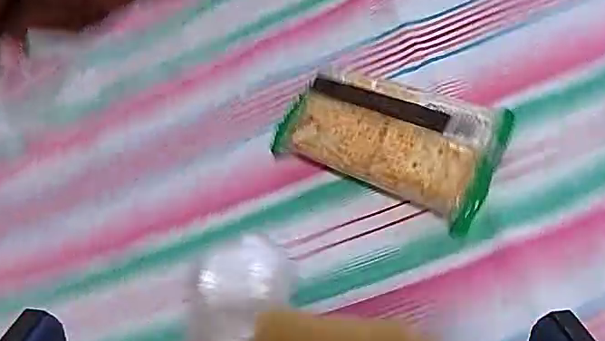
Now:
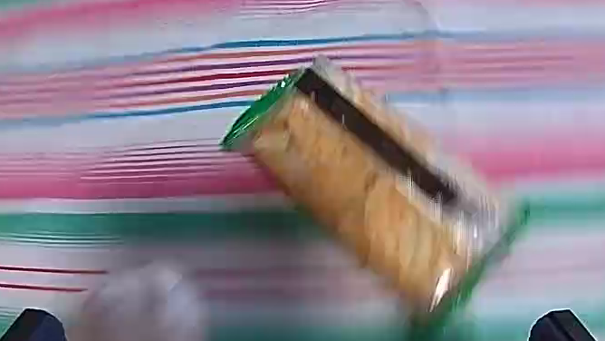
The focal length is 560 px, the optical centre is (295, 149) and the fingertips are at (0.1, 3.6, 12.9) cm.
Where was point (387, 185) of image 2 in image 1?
[396, 130]
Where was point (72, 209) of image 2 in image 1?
[169, 238]
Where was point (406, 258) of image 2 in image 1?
[425, 175]
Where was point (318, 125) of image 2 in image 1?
[334, 109]
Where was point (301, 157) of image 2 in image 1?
[328, 136]
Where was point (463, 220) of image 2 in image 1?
[460, 136]
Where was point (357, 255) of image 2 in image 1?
[390, 189]
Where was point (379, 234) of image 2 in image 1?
[400, 164]
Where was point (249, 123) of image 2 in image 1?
[286, 128]
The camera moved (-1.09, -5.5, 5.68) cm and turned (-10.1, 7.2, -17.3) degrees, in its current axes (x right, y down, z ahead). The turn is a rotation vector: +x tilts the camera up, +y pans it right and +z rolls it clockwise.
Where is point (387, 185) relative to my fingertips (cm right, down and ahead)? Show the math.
In image 1: (396, 130)
Lens distortion: small
Without the rotation = (396, 130) rotated by (10.1, -7.2, 17.3) degrees = (343, 53)
Parallax in y = 53 - 185 = -132 px
Pixels from centre = 53 - 149 = -96 px
Depth = (focal length * move down - pixels from centre * move ahead) / parallax = (560 * (-5.5) - (-96) * 5.68) / (-132) = (-3080 - (-545.28)) / (-132) = -2534.72 / (-132) = 19.2 cm
Right of the camera = (x - centre x) * depth / focal length = (387 - 295) * 19.2 / 560 = 3.2 cm
Down from the camera = (y - centre y) * depth / focal length = (185 - 149) * 19.2 / 560 = 1.2 cm
From the fingertips = (right, down, depth) - fingertips = (3.2, 1.2, 19.2) - (0.1, 3.6, 12.9) = (3.1, -2.4, 6.3) cm
Is that point where the fingertips would close? no
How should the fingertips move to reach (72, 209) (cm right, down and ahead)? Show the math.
In image 1: (169, 238)
Lens distortion: large, but it has little effect on this depth
Without the rotation = (169, 238) rotated by (10.1, -7.2, 17.3) degrees = (88, 88)
Parallax in y = 88 - 209 = -121 px
Pixels from centre = 88 - 149 = -61 px
Depth = (focal length * move down - pixels from centre * move ahead) / parallax = (560 * (-5.5) - (-61) * 5.68) / (-121) = (-3080 - (-346.48)) / (-121) = -2733.52 / (-121) = 22.6 cm
Right of the camera ~ -9.6 cm
Down from the camera ~ 2.6 cm
From the fingertips = (right, down, depth) - fingertips = (-9.6, 2.6, 22.6) - (0.1, 3.6, 12.9) = (-9.7, -1.0, 9.7) cm
Is that point where the fingertips would close? no
